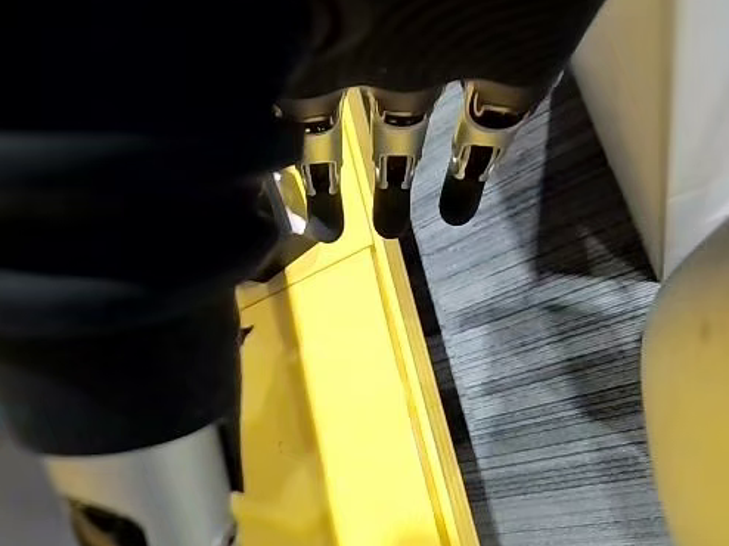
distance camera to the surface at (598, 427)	0.53 metres
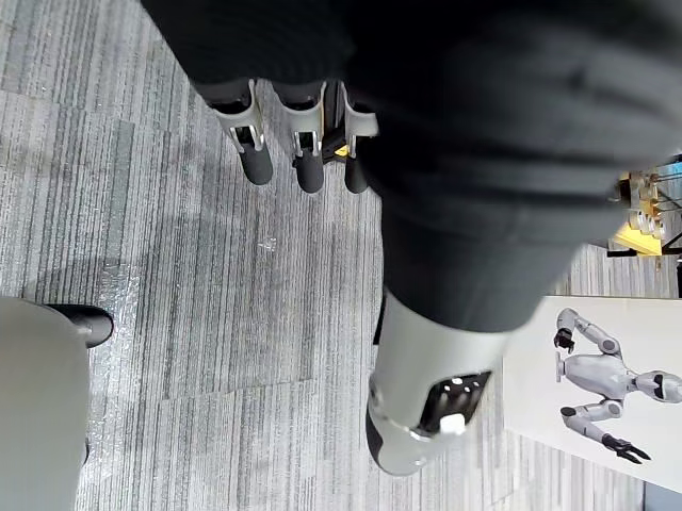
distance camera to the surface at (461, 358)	0.07 metres
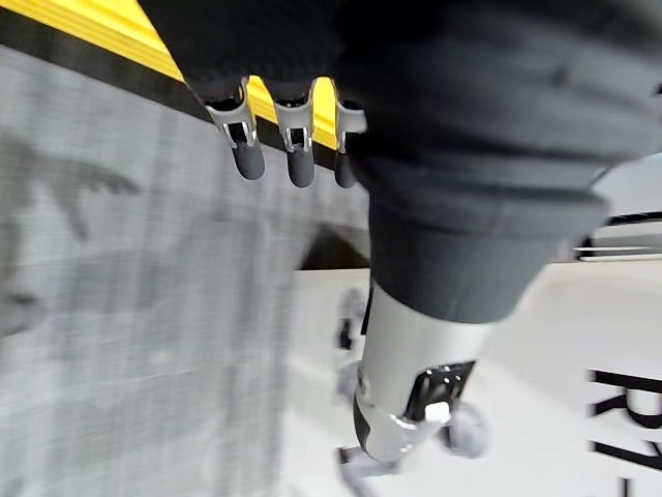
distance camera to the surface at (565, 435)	0.32 metres
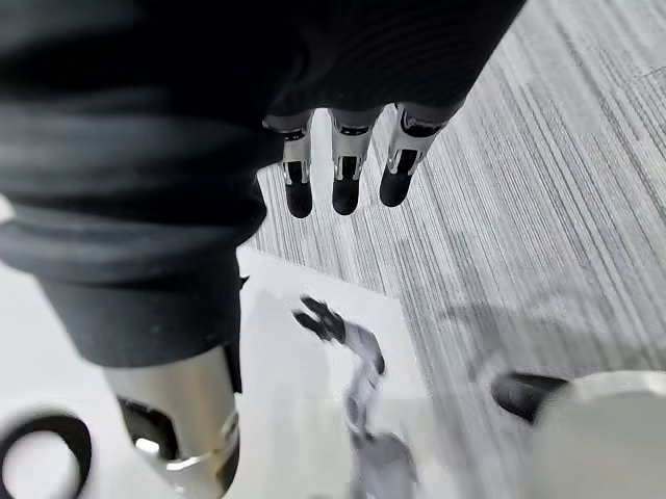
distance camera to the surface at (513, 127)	0.55 metres
